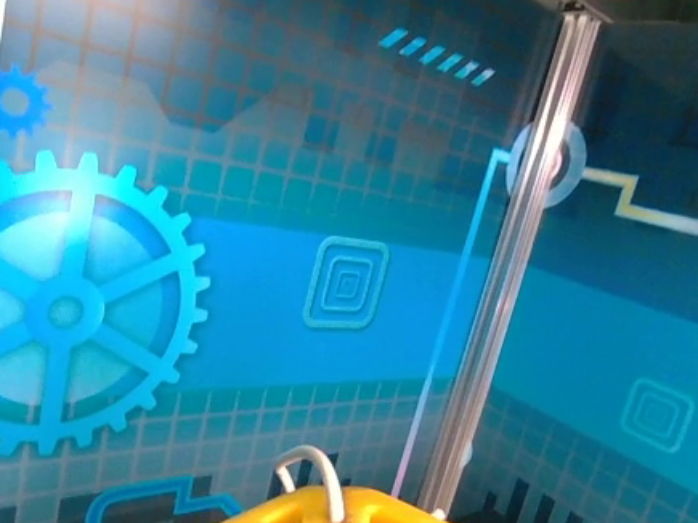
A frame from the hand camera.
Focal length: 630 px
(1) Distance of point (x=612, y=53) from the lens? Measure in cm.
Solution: 83.7cm.
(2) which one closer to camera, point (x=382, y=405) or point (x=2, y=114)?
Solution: point (x=2, y=114)
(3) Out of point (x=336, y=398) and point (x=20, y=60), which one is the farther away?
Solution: Point (x=336, y=398) is the more distant one.
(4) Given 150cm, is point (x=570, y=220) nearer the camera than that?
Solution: Yep.
